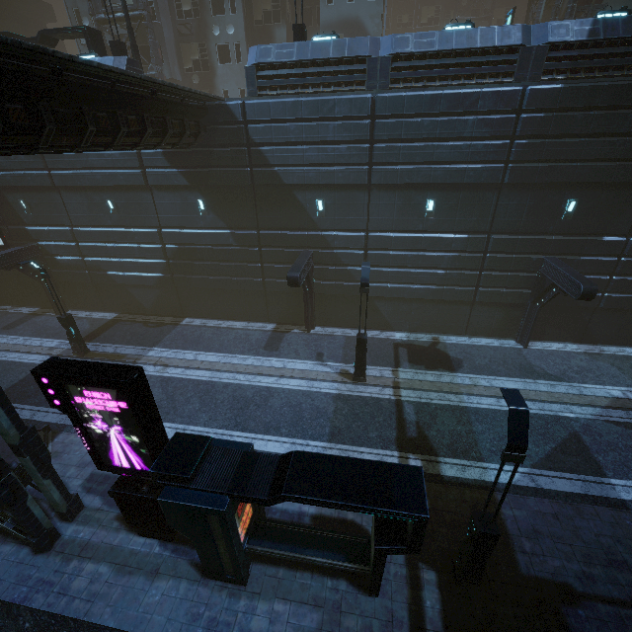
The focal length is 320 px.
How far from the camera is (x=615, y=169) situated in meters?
13.5

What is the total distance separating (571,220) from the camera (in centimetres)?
1484

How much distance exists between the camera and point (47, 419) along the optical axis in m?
13.6

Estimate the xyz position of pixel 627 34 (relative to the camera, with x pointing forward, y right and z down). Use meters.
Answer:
(11.91, 11.74, -10.62)

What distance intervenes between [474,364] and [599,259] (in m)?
7.70

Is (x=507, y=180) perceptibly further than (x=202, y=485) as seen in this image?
Yes

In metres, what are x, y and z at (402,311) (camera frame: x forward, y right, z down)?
(18.52, 5.06, -0.26)

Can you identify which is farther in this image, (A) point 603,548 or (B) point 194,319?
(B) point 194,319

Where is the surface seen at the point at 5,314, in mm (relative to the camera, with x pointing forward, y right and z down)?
(22438, -22052, -105)

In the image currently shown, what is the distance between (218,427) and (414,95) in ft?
53.0

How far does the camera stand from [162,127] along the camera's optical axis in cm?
1226

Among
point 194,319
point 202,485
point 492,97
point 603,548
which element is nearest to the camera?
point 202,485

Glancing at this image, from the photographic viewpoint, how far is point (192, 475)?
6.96 meters

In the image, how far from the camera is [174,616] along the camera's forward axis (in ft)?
25.6

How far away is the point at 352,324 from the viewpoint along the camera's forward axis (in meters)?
19.5

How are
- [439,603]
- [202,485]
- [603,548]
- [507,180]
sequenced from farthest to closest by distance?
[507,180], [603,548], [439,603], [202,485]

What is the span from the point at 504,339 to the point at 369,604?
49.6ft

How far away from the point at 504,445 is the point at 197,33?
34.9 m

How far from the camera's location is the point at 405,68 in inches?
535

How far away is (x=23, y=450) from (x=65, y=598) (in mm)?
3962

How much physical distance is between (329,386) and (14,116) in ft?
44.0

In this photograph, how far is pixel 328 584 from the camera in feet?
27.2

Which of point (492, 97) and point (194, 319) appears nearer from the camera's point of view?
point (492, 97)
